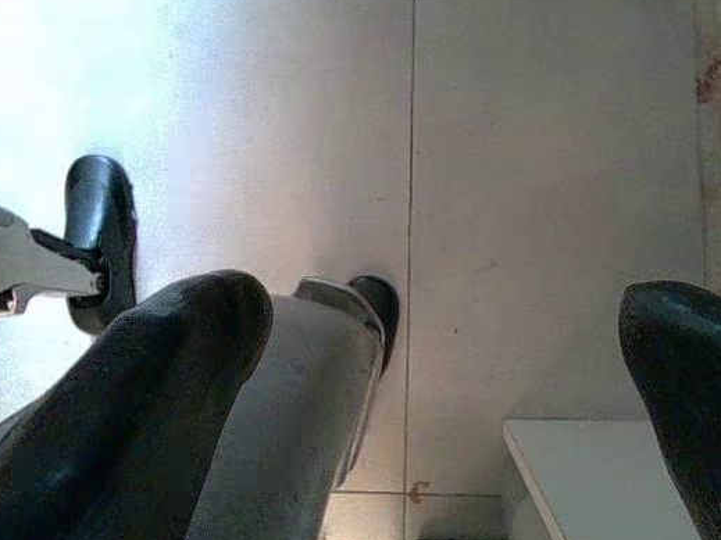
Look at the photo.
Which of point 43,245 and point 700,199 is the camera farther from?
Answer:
point 700,199
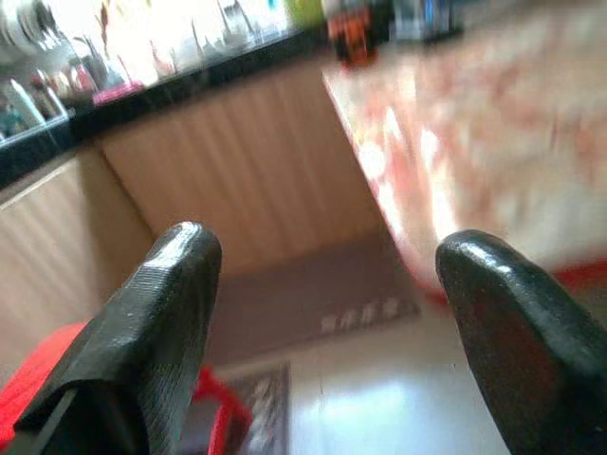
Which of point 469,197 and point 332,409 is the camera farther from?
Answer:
point 332,409
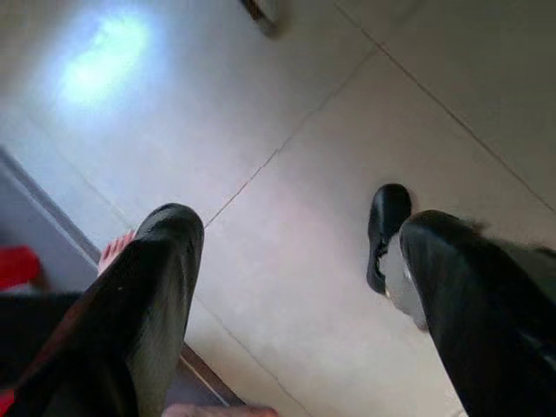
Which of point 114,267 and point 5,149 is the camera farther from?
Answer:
point 5,149
